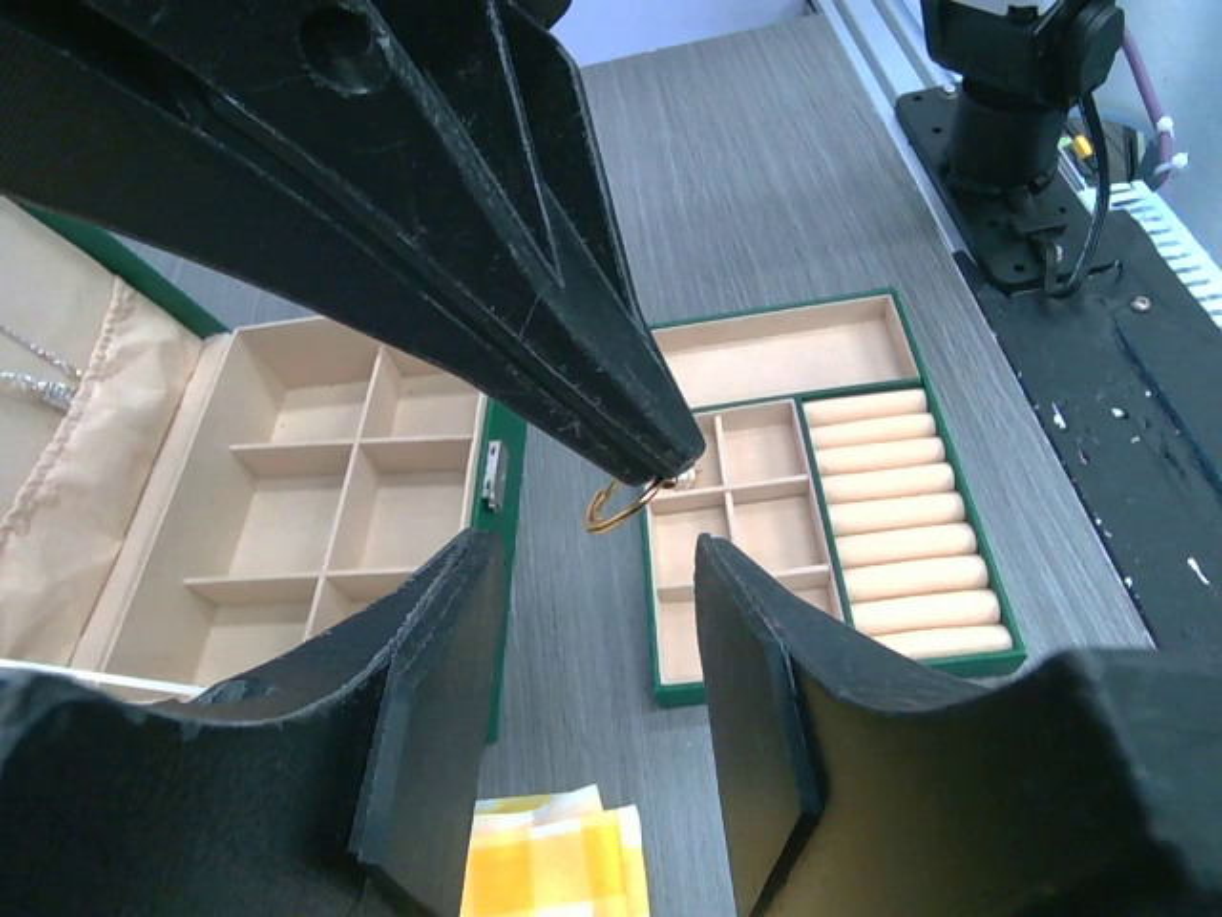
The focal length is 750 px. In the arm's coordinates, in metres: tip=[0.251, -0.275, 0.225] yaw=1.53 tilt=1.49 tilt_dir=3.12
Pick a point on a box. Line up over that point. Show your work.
Box: pixel (829, 476)
Where the gripper would land: (595, 554)
Offset right in the image: about 0.072 m
Offset up in the image: about 0.133 m
Image right, in the arm's axes = (cos(yaw), sin(yaw)) = (cos(1.53), sin(1.53)) = (0.041, 0.999)
Image up, in the arm's axes = (-sin(yaw), cos(yaw)) = (-0.999, 0.041)
Move = offset right * image right + offset up * image up = 0.072 * (0.041, 0.999) + 0.133 * (-0.999, 0.041) = (-0.130, 0.077) m
Target = tip + move = (0.251, -0.275) + (-0.130, 0.077) = (0.121, -0.198) m
Distance to move = sqrt((-0.130)^2 + 0.077^2) = 0.151 m
Lined up to begin with (within 0.02 m)? 0.151 >= 0.02, so no
